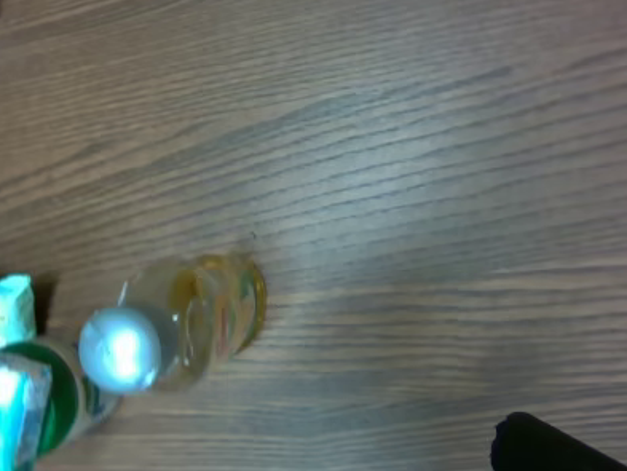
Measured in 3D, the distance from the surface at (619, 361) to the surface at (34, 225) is 38.2 cm.
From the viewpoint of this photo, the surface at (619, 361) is 31.2 cm away.
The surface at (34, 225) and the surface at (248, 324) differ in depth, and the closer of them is the surface at (248, 324).
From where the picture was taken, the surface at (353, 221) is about 32.8 cm away.
